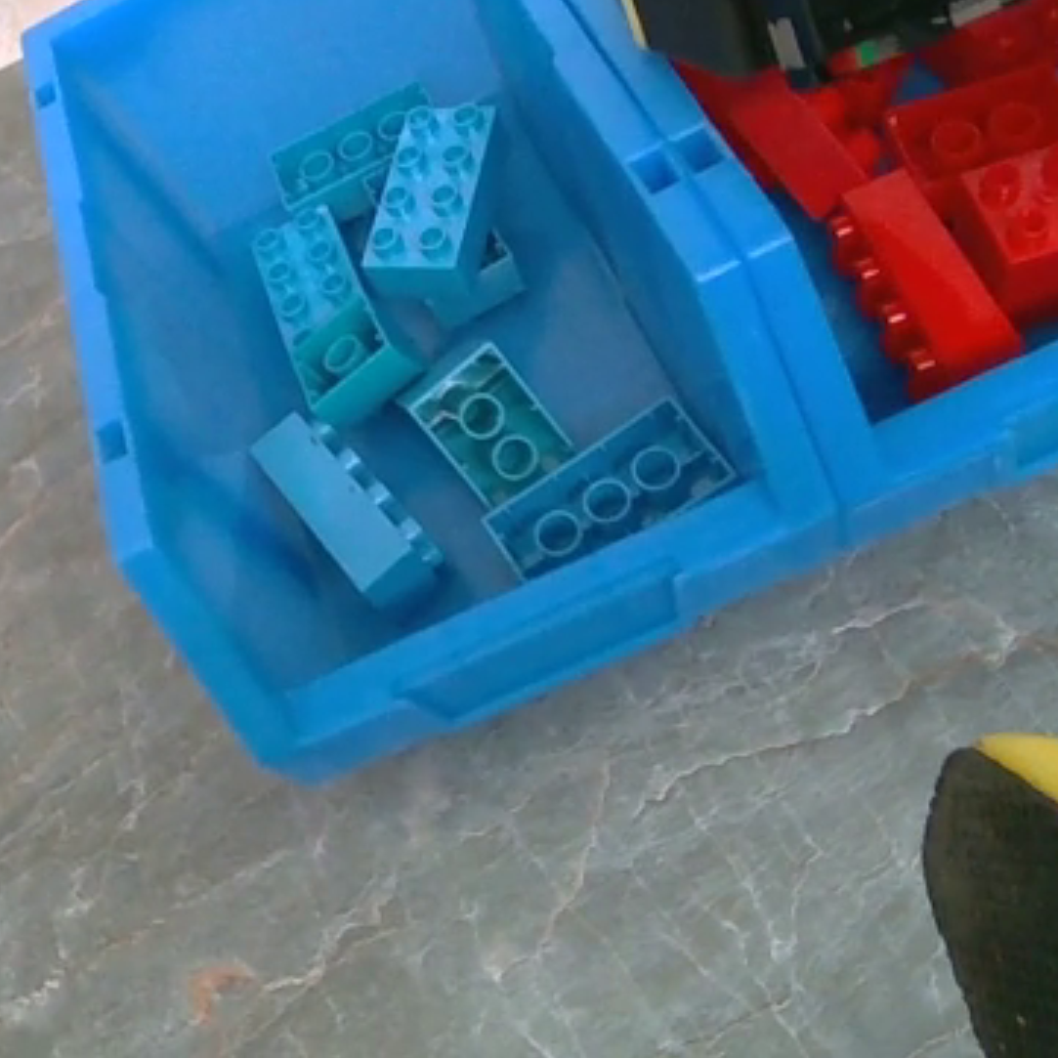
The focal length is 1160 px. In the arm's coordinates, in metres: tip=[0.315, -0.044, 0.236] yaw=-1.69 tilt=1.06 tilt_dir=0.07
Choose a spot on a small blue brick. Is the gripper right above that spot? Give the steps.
Small blue brick: pixel (347, 505)
Spot straight below the gripper: (694, 997)
Error right in the image: about -0.075 m
Error up in the image: about 0.124 m
Image right, in the arm's axes = (cos(yaw), sin(yaw)) = (cos(-1.69), sin(-1.69)) = (-0.119, -0.993)
Image up, in the arm's axes = (-sin(yaw), cos(yaw)) = (0.993, -0.119)
Move = error right * image right + error up * image up = -0.075 * (-0.119, -0.993) + 0.124 * (0.993, -0.119) = (0.132, 0.060) m
Goal = tip + move = (0.315, -0.044) + (0.132, 0.060) = (0.447, 0.016) m
Distance to move = sqrt(0.132^2 + 0.060^2) = 0.145 m
Lined up (within 0.02 m)? 0.145 >= 0.02, so no
